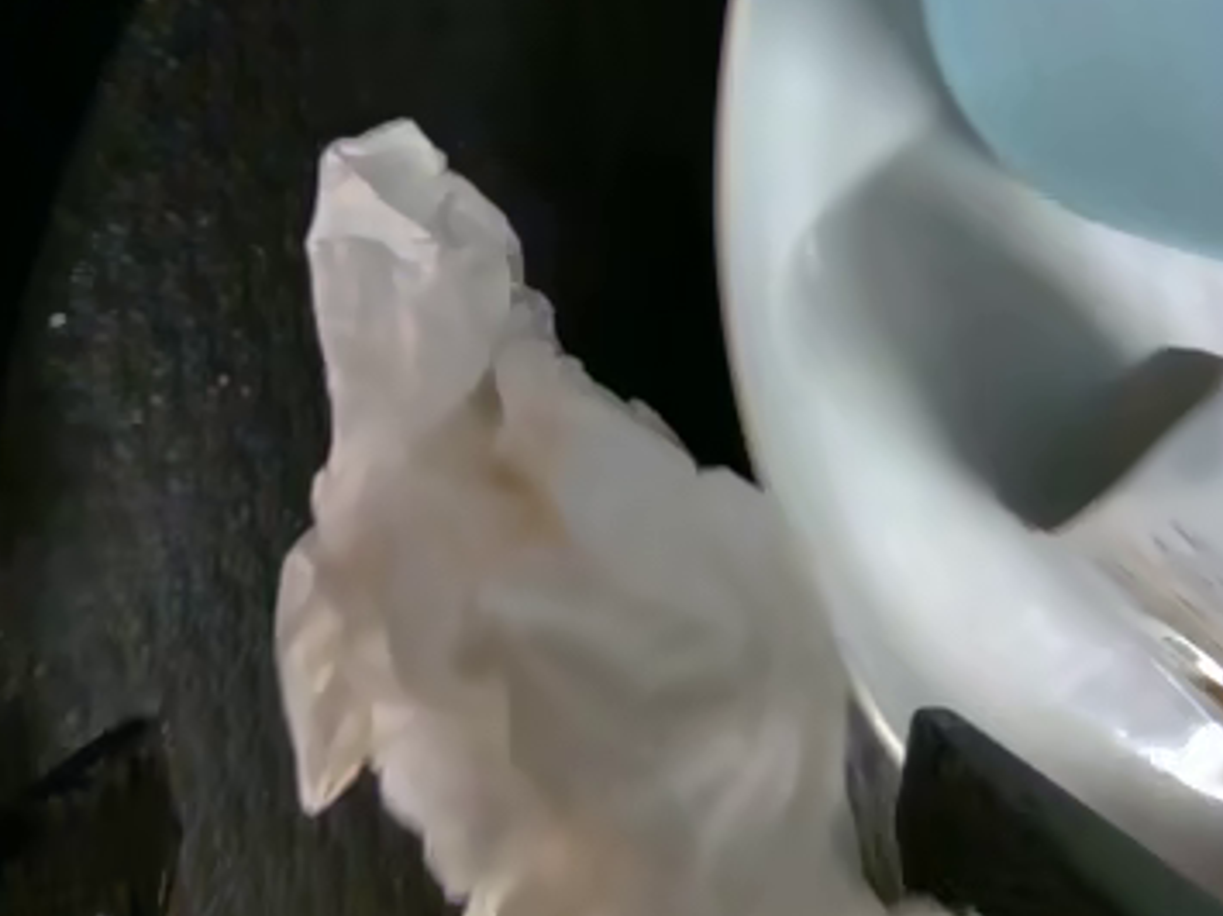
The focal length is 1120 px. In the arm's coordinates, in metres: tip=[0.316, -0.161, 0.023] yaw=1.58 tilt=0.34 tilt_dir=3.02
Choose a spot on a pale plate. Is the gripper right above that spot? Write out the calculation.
Pale plate: at (890, 411)
Spot straight below the gripper: (535, 773)
Offset right in the picture ≈ 0.038 m
Offset up in the picture ≈ 0.028 m
Picture right, in the arm's axes = (cos(yaw), sin(yaw)) = (cos(1.58), sin(1.58)) = (-0.009, 1.000)
Picture up, in the arm's axes = (-sin(yaw), cos(yaw)) = (-1.000, -0.009)
Move = offset right × picture right + offset up × picture up = 0.038 × (-0.009, 1.000) + 0.028 × (-1.000, -0.009) = (-0.028, 0.038) m
New position = tip + move = (0.316, -0.161) + (-0.028, 0.038) = (0.288, -0.123) m
Length of the move = √((-0.028)² + 0.038²) = 0.047 m
Lined up (within 0.02 m)? 0.047 ≥ 0.02, so no
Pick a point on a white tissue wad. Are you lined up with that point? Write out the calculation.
White tissue wad: at (515, 614)
Spot straight below the gripper: (535, 773)
Offset right in the picture ≈ -0.002 m
Offset up in the picture ≈ 0.016 m
Picture right, in the arm's axes = (cos(yaw), sin(yaw)) = (cos(1.58), sin(1.58)) = (-0.009, 1.000)
Picture up, in the arm's axes = (-sin(yaw), cos(yaw)) = (-1.000, -0.009)
Move = offset right × picture right + offset up × picture up = -0.002 × (-0.009, 1.000) + 0.016 × (-1.000, -0.009) = (-0.016, -0.002) m
New position = tip + move = (0.316, -0.161) + (-0.016, -0.002) = (0.300, -0.163) m
Length of the move = √((-0.016)² + (-0.002)²) = 0.016 m
Lined up (within 0.02 m)? 0.016 < 0.02, so yes
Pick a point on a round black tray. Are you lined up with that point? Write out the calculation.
Round black tray: at (132, 273)
Spot straight below the gripper: (535, 773)
Offset right in the picture ≈ -0.042 m
Offset up in the picture ≈ 0.040 m
Picture right, in the arm's axes = (cos(yaw), sin(yaw)) = (cos(1.58), sin(1.58)) = (-0.009, 1.000)
Picture up, in the arm's axes = (-sin(yaw), cos(yaw)) = (-1.000, -0.009)
Move = offset right × picture right + offset up × picture up = -0.042 × (-0.009, 1.000) + 0.040 × (-1.000, -0.009) = (-0.040, -0.042) m
New position = tip + move = (0.316, -0.161) + (-0.040, -0.042) = (0.276, -0.203) m
Length of the move = √((-0.040)² + (-0.042)²) = 0.058 m
Lined up (within 0.02 m)? 0.058 ≥ 0.02, so no
